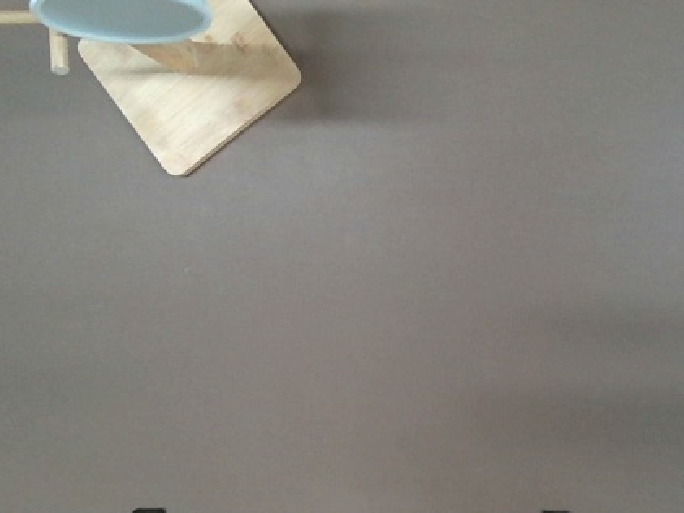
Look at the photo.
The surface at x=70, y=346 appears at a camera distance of 66.3 cm.
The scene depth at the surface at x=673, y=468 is 57.0 cm.
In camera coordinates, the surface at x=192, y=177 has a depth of 63.6 cm.
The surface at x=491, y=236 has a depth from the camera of 59.2 cm.
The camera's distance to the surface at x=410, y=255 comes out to 60.5 cm.
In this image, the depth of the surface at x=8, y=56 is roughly 66.1 cm.
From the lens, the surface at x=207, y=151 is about 62.4 cm away.
